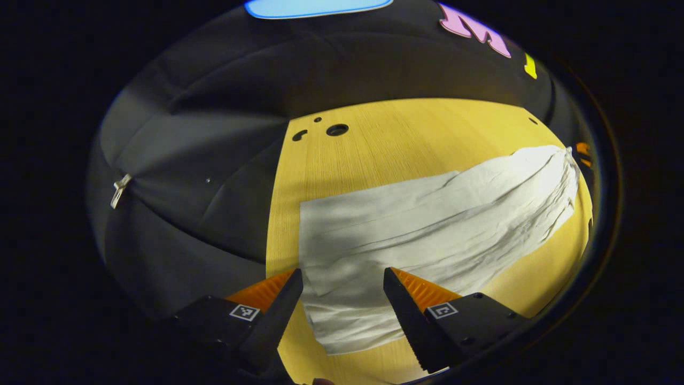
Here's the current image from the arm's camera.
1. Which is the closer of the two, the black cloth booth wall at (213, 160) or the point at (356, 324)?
The point at (356, 324)
